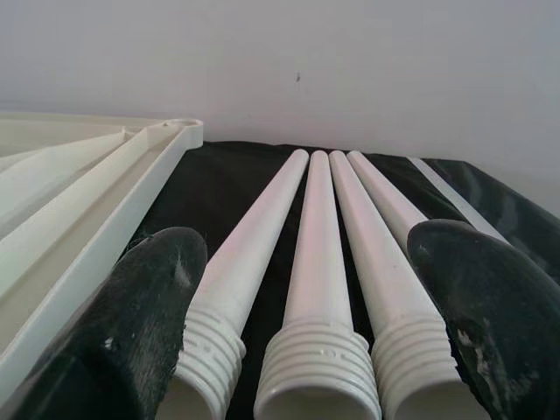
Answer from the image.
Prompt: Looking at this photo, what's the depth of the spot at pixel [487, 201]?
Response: 43.2 centimetres.

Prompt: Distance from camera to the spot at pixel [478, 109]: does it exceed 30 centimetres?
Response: Yes.

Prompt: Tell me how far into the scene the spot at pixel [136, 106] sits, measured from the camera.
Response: 55.4 centimetres.

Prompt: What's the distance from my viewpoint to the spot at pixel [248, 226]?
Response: 23.6 centimetres.

